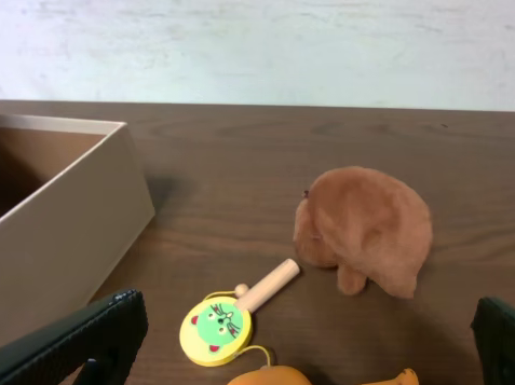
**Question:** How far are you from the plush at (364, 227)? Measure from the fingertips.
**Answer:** approx. 156 mm

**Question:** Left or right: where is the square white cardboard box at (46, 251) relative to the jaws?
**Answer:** left

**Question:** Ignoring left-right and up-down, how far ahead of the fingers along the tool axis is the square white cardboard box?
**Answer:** approx. 118 mm

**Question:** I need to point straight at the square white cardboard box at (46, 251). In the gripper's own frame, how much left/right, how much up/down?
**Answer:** 171 mm left, 59 mm down

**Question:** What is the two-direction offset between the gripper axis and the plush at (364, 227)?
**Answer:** 39 mm right, 53 mm down

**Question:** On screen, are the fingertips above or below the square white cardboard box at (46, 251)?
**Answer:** below

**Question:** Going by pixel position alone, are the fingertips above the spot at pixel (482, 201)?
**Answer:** no

